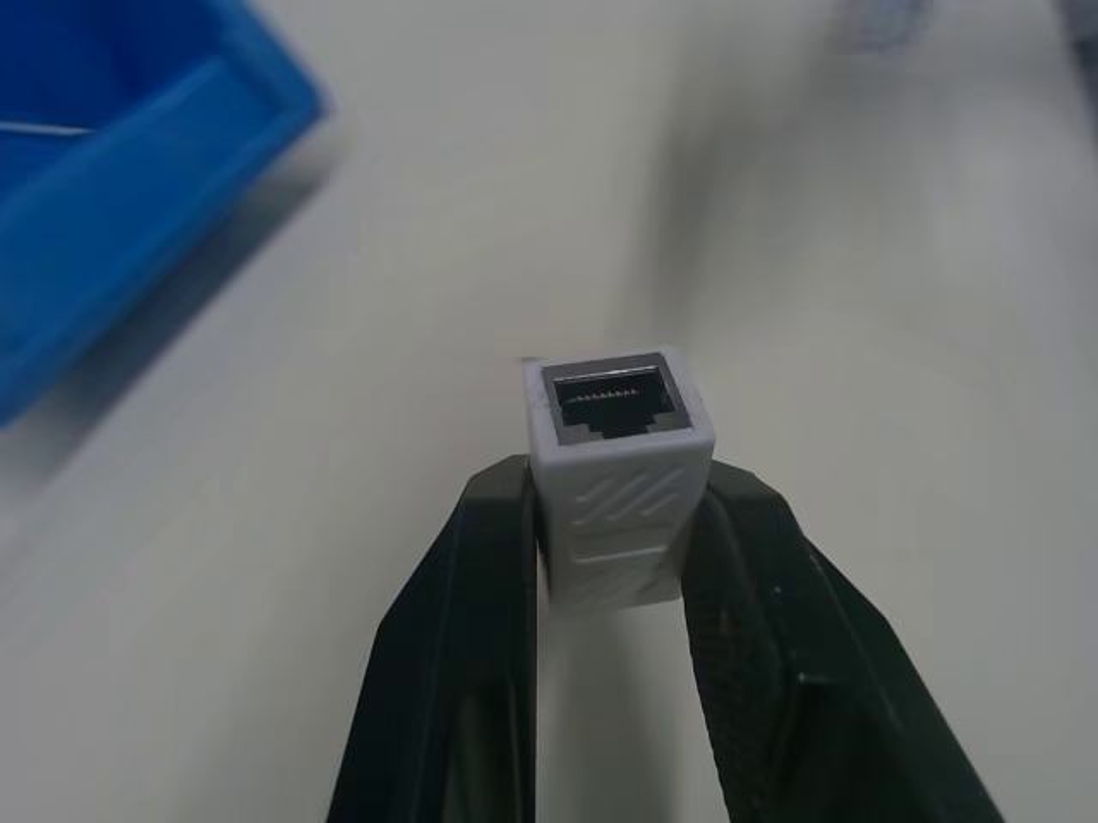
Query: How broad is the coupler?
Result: About 2.0 cm.
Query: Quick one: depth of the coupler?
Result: About 7.6 cm.
